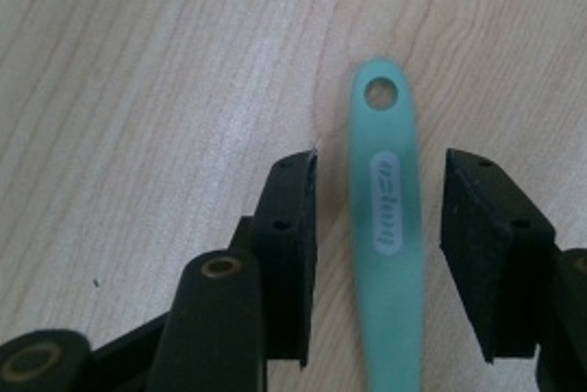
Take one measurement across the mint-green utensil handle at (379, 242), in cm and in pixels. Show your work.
Physical size ≈ 1.7 cm
Edges: (353, 244), (422, 239)
Apparent size = √((422 − 353)² + (244 − 239)²) = 69 px
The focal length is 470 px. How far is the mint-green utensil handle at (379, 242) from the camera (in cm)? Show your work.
Distance from the camera = focal length × physical size ÷ apparent size = 470 × 1.7 ÷ 69 = 11.6 cm
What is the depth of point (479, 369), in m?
0.12
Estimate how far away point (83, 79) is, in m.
0.12
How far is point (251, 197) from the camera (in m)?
0.12
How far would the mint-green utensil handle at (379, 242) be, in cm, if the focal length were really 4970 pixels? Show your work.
Distance from the camera = focal length × physical size ÷ apparent size = 4970 × 1.7 ÷ 69 = 122.4 cm
